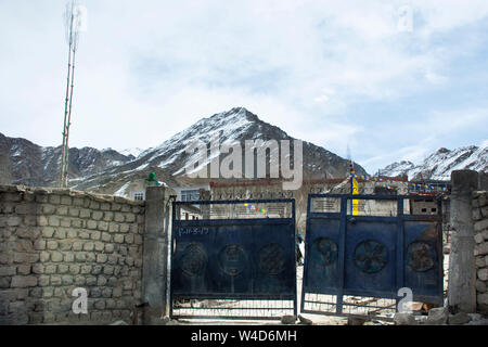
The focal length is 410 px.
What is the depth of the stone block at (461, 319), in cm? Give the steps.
Edges: (447, 319), (471, 319)
Actual span ≈ 32.1 cm
Apparent span = 471 - 447 = 24 px
Distance from the camera = focal length · actual span / apparent span = 410 · 32.1 / 24 = 548.4 cm
